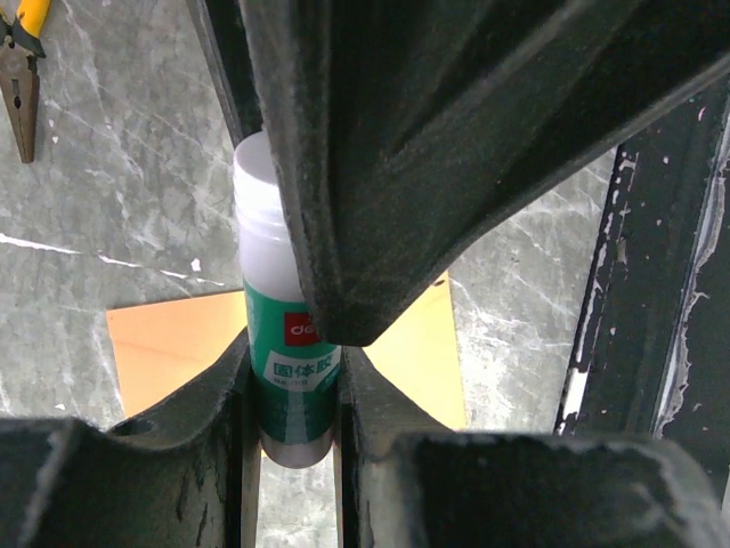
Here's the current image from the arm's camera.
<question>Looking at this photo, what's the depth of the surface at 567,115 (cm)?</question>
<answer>5.9 centimeters.</answer>
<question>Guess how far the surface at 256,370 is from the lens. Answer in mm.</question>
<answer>103 millimeters.</answer>
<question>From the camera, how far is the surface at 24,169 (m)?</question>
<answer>0.299 meters.</answer>
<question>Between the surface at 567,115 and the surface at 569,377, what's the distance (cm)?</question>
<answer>31.5 centimeters.</answer>
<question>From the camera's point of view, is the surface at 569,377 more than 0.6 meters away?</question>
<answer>No.</answer>
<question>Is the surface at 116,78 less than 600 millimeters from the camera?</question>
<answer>Yes.</answer>
